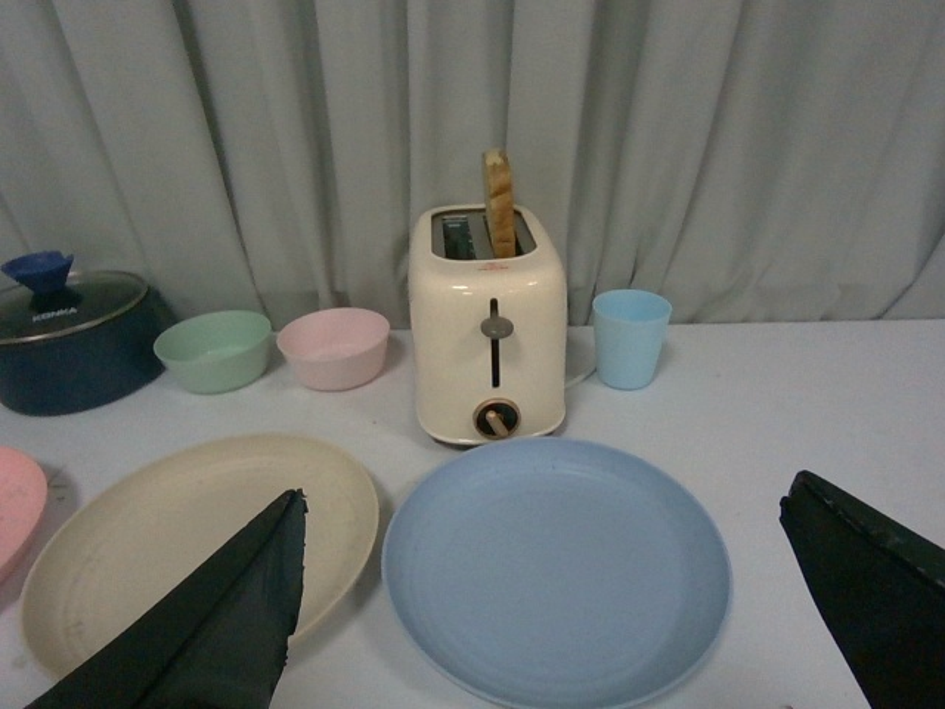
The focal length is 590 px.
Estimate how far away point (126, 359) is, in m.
0.609
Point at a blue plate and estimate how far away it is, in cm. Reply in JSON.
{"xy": [557, 569], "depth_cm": 40.3}
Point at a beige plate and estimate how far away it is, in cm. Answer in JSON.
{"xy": [163, 532], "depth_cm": 43.9}
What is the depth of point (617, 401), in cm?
58.9
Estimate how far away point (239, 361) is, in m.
0.610
